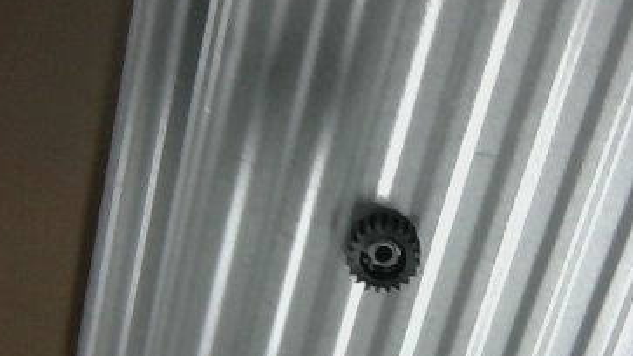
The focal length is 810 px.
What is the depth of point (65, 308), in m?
0.29
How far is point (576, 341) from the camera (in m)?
0.29
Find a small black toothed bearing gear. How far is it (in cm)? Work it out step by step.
Location: (381, 248)
Edges: (382, 208), (382, 288)
Size in the image = 288 - 208 = 80 px
Real size ≈ 2.7 cm
Distance from the camera = focal length × real size / size in the image = 810 × 2.7 / 80 = 27.3 cm
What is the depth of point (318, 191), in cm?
27.3
